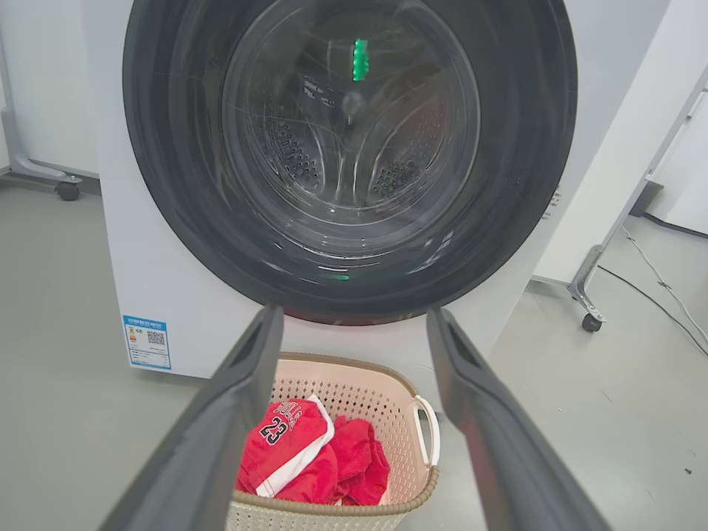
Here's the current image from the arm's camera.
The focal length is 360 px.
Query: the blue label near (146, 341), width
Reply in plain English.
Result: The width across the blue label near (146, 341) works out to 2.6 in.
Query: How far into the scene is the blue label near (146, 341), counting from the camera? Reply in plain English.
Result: From the viewpoint of this photo, the blue label near (146, 341) is 21.8 in away.
